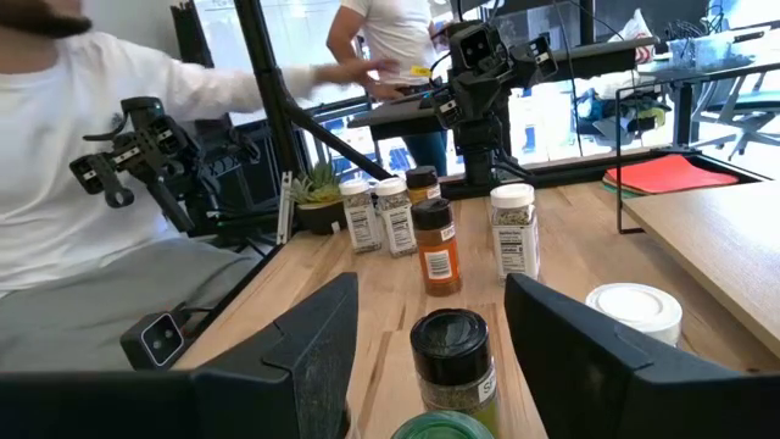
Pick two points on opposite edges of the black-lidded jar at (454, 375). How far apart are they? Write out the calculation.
Real size ~ 4.0 cm
Opposite edges: (418, 382), (493, 369)
Size in pixels = sqrt((493 - 418)**2 + (382 - 369)**2) = 76 px
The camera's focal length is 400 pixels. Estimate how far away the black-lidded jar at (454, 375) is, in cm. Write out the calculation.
Depth = focal length * real size / size in pixels = 400 * 4.0 / 76 = 21.1 cm
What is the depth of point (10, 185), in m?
0.526
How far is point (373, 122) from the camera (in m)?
1.022
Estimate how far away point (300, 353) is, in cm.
6.4
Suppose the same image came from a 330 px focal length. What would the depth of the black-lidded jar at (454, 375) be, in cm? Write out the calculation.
Depth = focal length * real size / size in pixels = 330 * 4.0 / 76 = 17.4 cm
